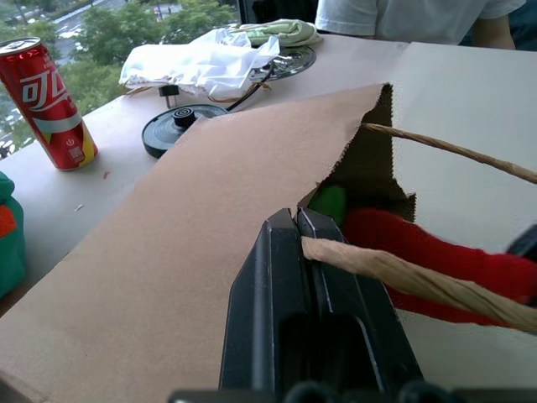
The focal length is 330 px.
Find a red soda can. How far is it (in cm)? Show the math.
Location: (30, 77)
Endpoints: (23, 114), (67, 90)
Size in pixels = sqrt((67 - 23)**2 + (114 - 90)**2) = 50 px
Real size ~ 5.3 cm
Distance = focal length * real size / size in pixels = 330 * 5.3 / 50 = 35.0 cm
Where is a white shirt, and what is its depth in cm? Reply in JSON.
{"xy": [437, 21], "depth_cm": 74.2}
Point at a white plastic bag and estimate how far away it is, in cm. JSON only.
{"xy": [213, 66], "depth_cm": 49.8}
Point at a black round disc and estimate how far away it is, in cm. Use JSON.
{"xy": [161, 133], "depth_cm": 42.4}
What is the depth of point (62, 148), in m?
0.392
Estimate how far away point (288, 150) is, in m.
0.167
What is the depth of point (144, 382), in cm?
11.0
